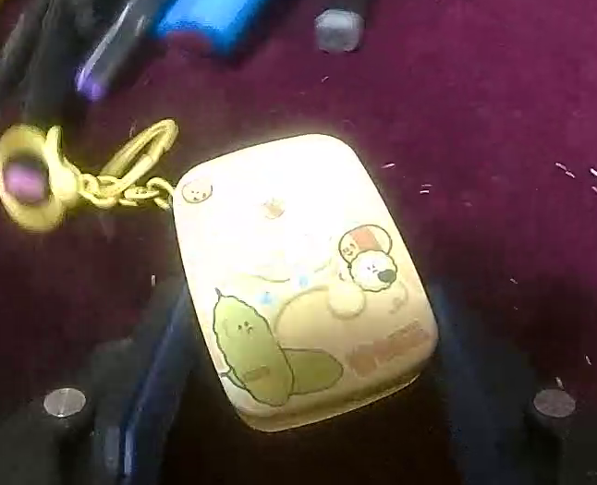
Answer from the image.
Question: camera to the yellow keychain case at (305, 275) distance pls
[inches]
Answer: 4.2 inches, roughly.

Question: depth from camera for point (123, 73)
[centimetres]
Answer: I'd estimate 18.3 centimetres.

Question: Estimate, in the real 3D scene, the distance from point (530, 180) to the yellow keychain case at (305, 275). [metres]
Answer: It comes to 0.076 metres.

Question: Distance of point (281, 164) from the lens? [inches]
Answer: About 4.9 inches.

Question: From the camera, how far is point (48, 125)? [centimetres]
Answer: 16.0 centimetres.

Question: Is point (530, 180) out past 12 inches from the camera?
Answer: No.

